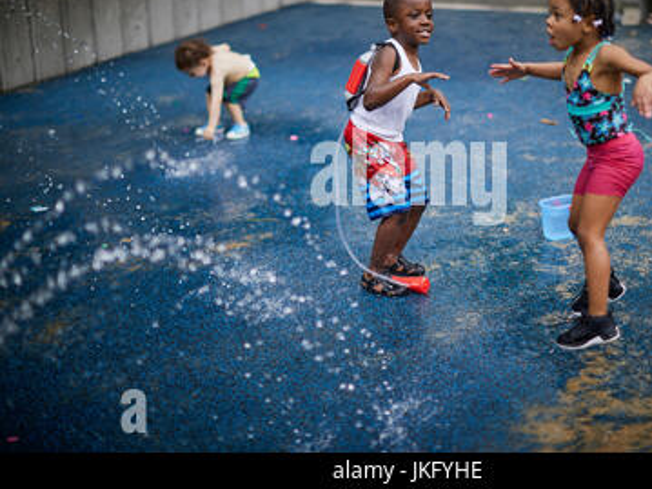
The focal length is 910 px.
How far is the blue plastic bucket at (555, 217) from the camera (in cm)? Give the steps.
Opposite edges: (556, 195), (555, 241)
True size ≈ 24.7 cm
Size in pixels = √((556 - 555)² + (241 - 195)²) = 46 px
Depth = focal length × true size / size in pixels = 910 × 24.7 / 46 = 488.6 cm
